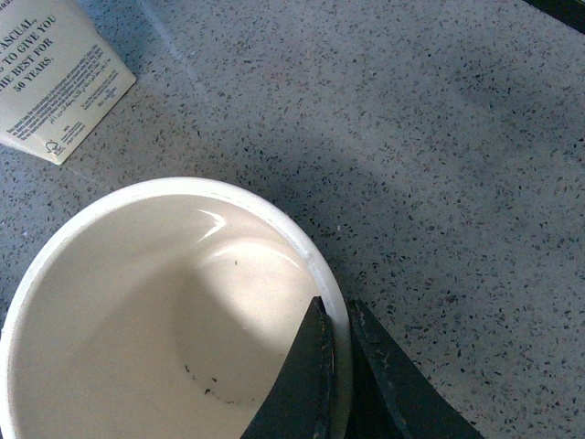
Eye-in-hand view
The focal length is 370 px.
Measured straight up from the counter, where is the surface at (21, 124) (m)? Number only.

0.043

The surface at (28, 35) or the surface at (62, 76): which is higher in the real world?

surface at (28, 35)

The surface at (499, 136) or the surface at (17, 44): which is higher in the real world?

surface at (17, 44)

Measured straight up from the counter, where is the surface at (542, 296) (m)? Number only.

0.000

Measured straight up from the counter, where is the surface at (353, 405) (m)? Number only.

0.088

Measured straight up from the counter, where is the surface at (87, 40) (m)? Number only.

0.046

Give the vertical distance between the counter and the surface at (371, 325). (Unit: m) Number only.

0.091

